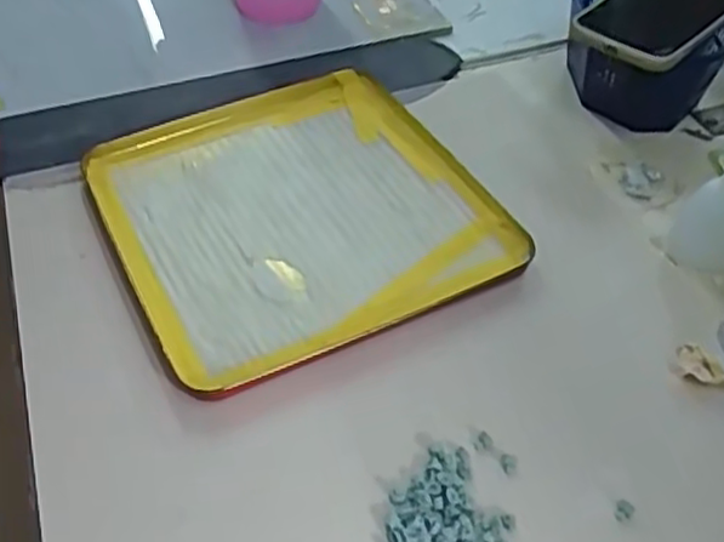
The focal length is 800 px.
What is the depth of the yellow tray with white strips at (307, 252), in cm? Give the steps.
Edge pixels: (152, 333), (490, 192)
Physical span ≈ 25.0 cm
Span in the image = √((490 - 152)² + (333 - 192)²) = 366 px
Distance = focal length · physical span / span in the image = 800 · 25.0 / 366 = 54.6 cm
